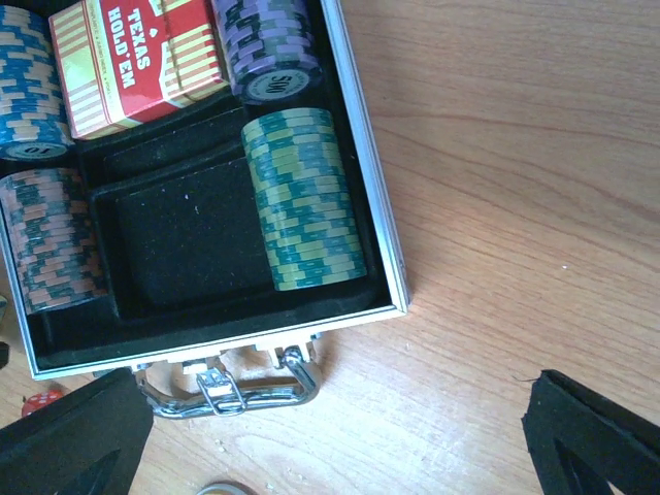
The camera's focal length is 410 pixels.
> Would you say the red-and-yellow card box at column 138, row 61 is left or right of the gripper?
left
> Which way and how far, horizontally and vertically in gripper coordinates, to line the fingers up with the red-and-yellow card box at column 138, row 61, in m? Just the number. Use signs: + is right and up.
-0.095, 0.069
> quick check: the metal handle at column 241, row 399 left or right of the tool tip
left
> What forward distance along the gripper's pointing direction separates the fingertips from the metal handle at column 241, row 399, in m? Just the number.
0.074
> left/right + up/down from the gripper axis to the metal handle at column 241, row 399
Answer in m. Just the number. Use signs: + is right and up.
-0.046, -0.082
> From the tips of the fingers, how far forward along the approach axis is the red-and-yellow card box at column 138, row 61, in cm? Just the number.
13.7
